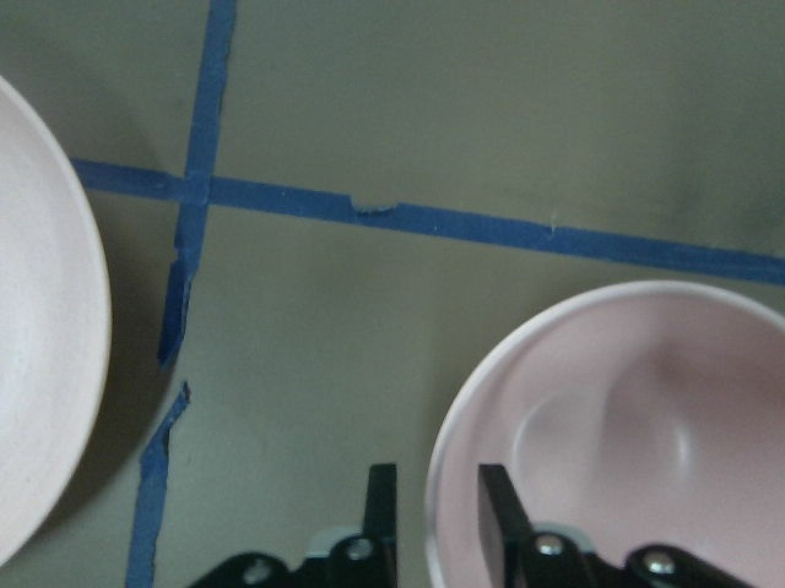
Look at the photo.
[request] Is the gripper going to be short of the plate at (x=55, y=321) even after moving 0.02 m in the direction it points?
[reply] Yes.
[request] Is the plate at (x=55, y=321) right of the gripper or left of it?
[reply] Left, I think.
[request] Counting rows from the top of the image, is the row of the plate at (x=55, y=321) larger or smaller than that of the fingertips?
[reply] The row number is smaller for the plate at (x=55, y=321).
